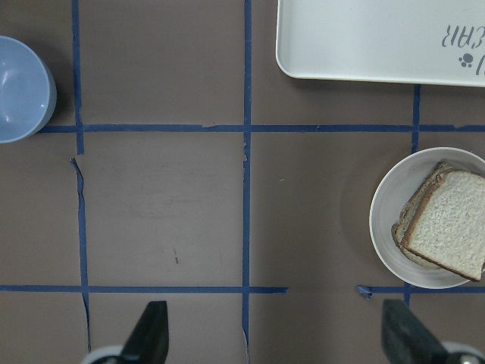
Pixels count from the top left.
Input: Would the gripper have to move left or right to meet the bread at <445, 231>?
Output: right
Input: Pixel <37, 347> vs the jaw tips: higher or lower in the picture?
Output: lower
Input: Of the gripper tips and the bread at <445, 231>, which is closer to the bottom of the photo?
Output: the gripper tips
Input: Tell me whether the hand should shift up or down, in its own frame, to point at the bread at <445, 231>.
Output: down
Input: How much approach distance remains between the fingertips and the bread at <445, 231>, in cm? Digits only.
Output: 32.1
